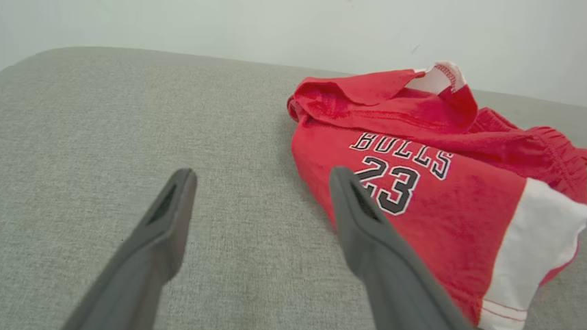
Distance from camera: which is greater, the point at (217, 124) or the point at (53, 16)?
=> The point at (53, 16).
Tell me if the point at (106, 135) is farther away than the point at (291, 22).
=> Nope.
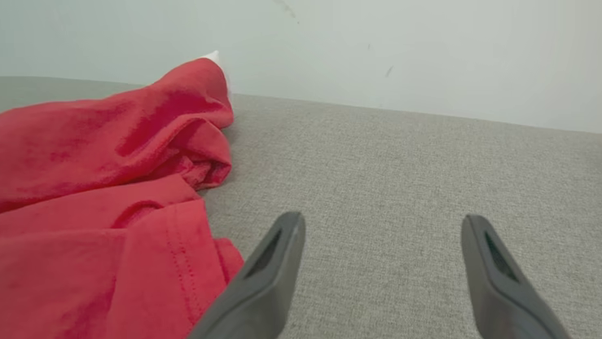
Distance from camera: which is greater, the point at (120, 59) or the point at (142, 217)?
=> The point at (120, 59).
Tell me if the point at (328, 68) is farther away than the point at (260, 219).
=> Yep.
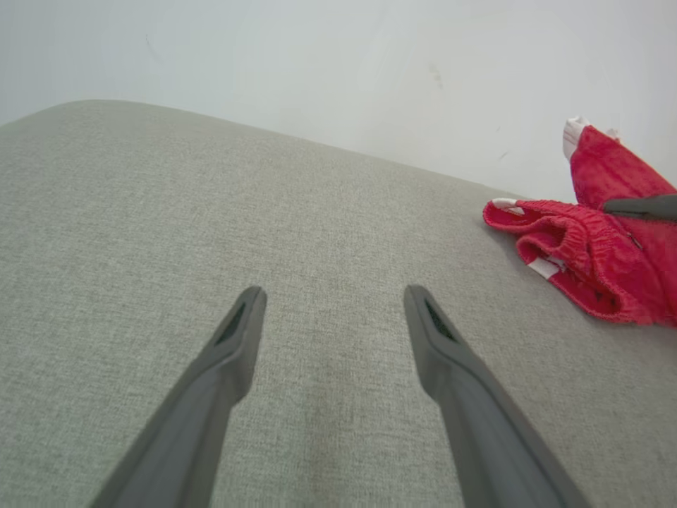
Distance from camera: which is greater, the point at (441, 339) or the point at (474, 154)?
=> The point at (474, 154).
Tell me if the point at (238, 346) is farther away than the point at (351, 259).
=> Nope.
